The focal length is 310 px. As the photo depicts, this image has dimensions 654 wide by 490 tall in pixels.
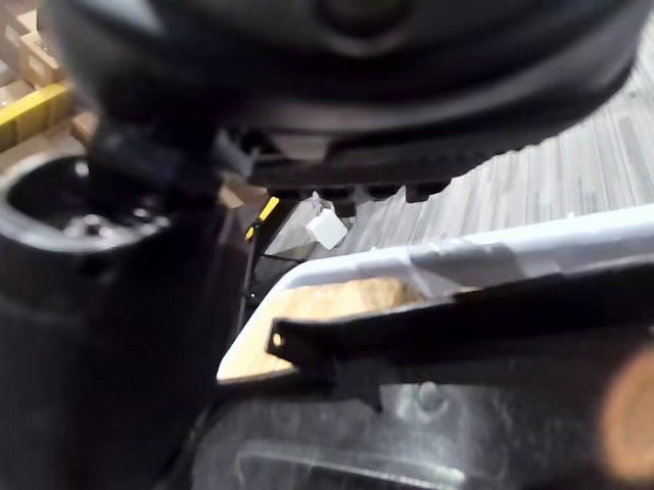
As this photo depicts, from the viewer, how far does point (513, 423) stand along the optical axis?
10.8 centimetres

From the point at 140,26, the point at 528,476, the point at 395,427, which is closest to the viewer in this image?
the point at 140,26

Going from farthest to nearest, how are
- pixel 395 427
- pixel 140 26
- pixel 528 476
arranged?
pixel 395 427 → pixel 528 476 → pixel 140 26

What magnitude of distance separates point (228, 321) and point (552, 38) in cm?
6.6

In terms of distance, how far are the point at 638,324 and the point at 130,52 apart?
16.2cm

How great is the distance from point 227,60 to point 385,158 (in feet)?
0.096

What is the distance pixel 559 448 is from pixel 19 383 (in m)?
0.137

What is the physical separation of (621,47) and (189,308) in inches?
2.86

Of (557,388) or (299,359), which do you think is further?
(299,359)

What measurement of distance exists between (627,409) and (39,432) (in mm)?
151

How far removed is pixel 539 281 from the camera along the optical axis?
0.357 ft

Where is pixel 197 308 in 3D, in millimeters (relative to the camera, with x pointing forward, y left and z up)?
(52, 24, -10)

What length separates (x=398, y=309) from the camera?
12.7cm

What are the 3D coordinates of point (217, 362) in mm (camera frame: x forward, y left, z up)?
(60, 24, -22)

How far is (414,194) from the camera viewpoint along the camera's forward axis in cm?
10.9

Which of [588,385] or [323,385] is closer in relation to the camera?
[588,385]

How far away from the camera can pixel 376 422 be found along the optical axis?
128mm

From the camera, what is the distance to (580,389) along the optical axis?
10.7 centimetres

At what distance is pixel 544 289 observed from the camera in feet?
0.345

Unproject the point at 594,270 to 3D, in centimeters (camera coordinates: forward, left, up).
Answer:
(10.2, -8.5, -0.6)

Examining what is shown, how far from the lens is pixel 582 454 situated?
96mm

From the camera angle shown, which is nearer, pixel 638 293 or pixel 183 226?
pixel 183 226

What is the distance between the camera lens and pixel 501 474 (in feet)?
0.329
